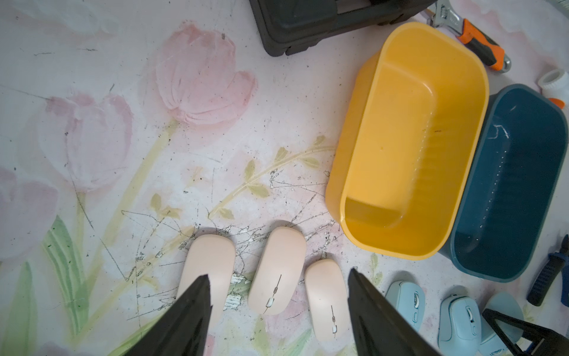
Pushing the yellow bin at pixel <406, 149> from its right side in the image, would it travel toward the middle or the edge of the photo? -> the middle
In the camera's view, shifting the gripper which way, right or left, would narrow the sideways gap to the blue mouse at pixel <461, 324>? -> right
